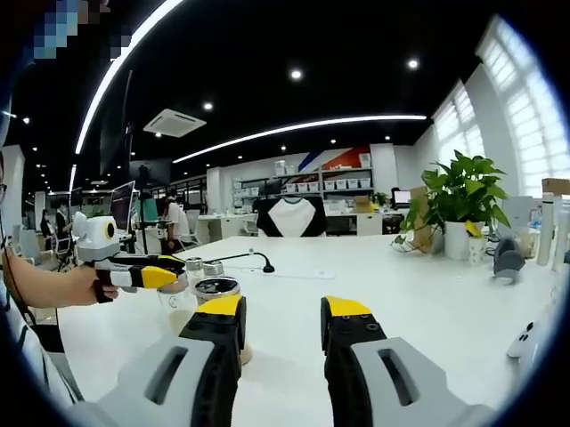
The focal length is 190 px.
From the viewpoint, the point at (x=241, y=237) is farther than the point at (x=372, y=256) by approximately 0.62 m.
The straight-line distance between the point at (x=412, y=255) and the point at (x=299, y=76) is 2.36 m.
As far as I can tell, the point at (x=310, y=82) is 2.42 m from the camera.
For the point at (x=299, y=76) versus the point at (x=178, y=182), closer to the camera is the point at (x=299, y=76).
The distance between the lens and the point at (x=412, y=255) is 0.55 m.
The point at (x=286, y=304) is at a depth of 0.36 m.
The segment joining the point at (x=372, y=256) and the point at (x=286, y=304) has a length of 0.41 m.
